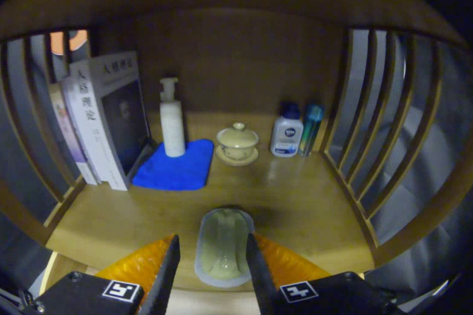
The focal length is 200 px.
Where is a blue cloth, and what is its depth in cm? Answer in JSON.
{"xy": [167, 173], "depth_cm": 35.7}
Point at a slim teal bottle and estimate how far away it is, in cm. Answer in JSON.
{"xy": [313, 115], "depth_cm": 36.5}
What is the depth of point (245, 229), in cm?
21.7
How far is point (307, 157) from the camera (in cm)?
43.3
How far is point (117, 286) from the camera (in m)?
0.061
